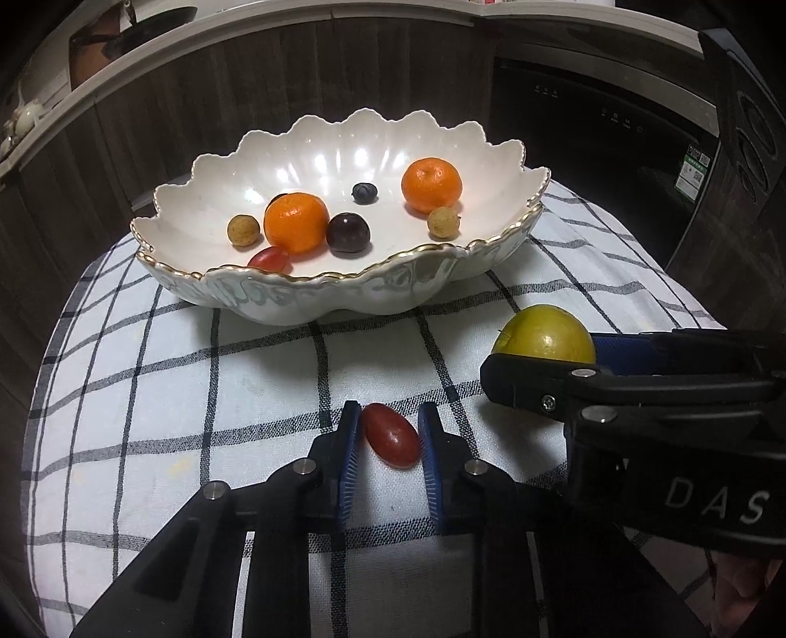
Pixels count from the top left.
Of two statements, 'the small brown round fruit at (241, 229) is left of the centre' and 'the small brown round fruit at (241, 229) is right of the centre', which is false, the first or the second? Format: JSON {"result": "the second"}
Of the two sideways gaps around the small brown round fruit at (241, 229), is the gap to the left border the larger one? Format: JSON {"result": "no"}
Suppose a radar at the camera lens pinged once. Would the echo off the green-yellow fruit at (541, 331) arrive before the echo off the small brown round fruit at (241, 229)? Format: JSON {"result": "yes"}
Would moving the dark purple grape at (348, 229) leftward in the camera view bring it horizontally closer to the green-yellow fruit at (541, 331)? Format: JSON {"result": "no"}
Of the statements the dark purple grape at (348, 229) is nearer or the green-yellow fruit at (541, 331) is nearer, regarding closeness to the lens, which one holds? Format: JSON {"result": "the green-yellow fruit is nearer"}
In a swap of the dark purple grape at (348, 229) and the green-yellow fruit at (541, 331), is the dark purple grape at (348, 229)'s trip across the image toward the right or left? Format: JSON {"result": "right"}
